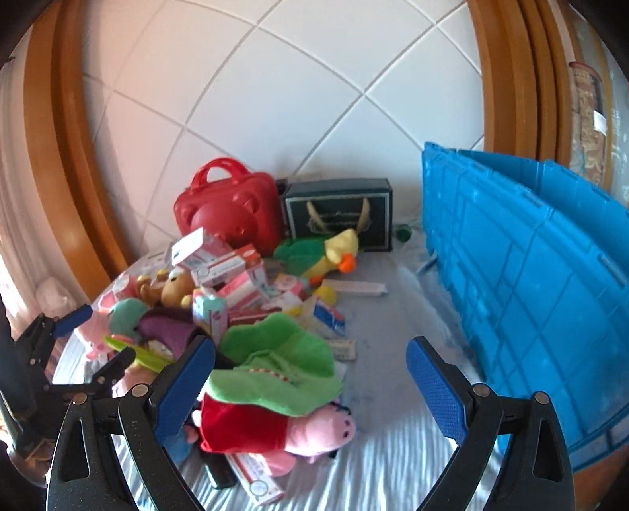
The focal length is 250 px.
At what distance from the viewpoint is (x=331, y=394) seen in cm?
28.6

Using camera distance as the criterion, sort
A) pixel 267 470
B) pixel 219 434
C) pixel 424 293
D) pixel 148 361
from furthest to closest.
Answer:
pixel 424 293 → pixel 148 361 → pixel 267 470 → pixel 219 434

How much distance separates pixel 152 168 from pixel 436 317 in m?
1.00

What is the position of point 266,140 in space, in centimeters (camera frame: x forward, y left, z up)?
(71.6, 15.3, 37.2)

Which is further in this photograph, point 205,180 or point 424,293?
point 205,180

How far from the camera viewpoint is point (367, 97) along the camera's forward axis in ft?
2.12

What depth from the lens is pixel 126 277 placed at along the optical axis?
1.418 ft

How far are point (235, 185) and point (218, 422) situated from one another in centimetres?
53.0

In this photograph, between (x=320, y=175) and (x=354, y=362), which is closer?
(x=354, y=362)

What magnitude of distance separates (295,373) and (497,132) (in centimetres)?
90.6

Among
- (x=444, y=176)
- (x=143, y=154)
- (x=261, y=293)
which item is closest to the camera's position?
(x=444, y=176)

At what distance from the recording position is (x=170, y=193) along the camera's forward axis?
786 millimetres

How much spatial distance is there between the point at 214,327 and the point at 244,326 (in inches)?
1.81

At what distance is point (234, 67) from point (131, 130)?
44.8 cm

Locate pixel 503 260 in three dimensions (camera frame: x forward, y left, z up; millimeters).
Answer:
(210, -206, -3)

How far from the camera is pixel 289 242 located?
0.65m

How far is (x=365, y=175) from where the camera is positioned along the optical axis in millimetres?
788

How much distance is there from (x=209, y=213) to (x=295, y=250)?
25.7 centimetres

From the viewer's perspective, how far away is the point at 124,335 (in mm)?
339

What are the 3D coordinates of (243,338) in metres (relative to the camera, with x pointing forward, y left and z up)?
(0.341, 0.106, -0.123)

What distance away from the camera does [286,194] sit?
0.61 metres

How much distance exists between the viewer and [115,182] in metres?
0.72

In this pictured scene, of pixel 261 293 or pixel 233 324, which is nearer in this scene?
pixel 233 324
